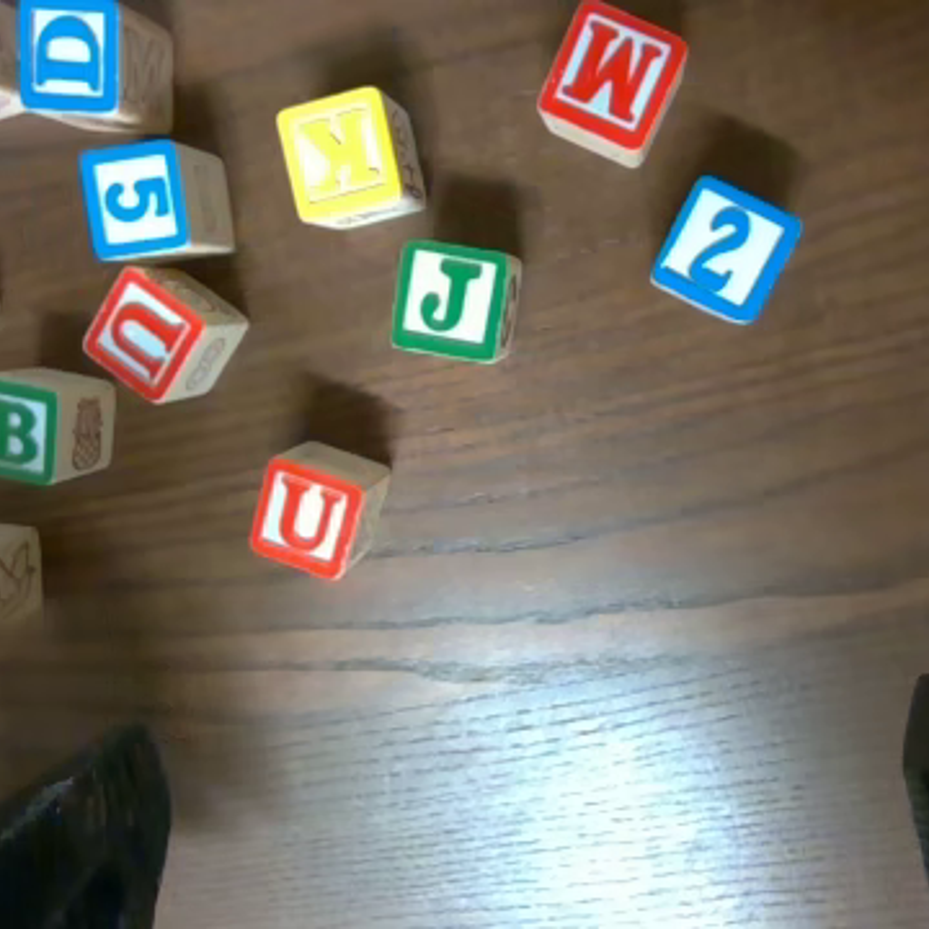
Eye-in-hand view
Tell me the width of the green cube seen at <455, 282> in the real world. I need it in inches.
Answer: 1.3 in or so.
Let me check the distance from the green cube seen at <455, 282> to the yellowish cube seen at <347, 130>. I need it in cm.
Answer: Just about 5.0 cm.
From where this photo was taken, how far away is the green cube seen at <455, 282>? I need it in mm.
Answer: About 228 mm from the camera.
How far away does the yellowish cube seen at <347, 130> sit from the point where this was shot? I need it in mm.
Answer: That's 225 mm.
